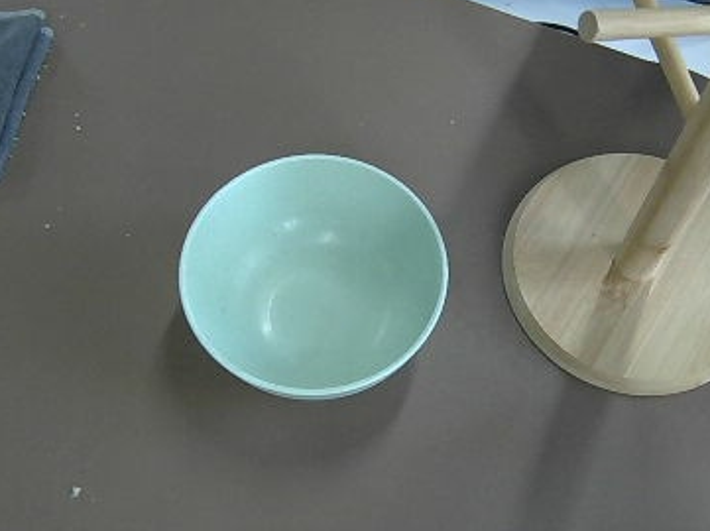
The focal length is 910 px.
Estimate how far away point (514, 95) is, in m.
0.57
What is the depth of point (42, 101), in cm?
55.8
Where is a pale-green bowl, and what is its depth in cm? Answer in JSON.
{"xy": [313, 258], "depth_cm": 50.5}
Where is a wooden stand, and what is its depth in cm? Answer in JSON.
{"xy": [632, 260], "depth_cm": 49.2}
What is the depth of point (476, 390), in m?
0.49
